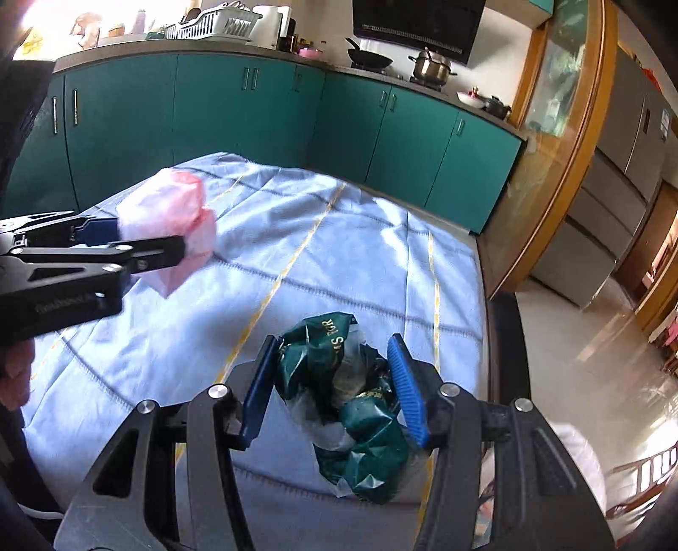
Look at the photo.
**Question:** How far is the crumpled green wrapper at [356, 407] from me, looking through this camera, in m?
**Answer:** 0.09 m

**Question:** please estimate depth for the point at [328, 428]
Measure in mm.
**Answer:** 92 mm

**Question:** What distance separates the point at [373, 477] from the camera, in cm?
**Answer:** 7 cm

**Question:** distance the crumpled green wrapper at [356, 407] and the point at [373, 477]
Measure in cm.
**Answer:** 3 cm

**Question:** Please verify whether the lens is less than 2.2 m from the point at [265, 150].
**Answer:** yes

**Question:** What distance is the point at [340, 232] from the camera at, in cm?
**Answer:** 32 cm

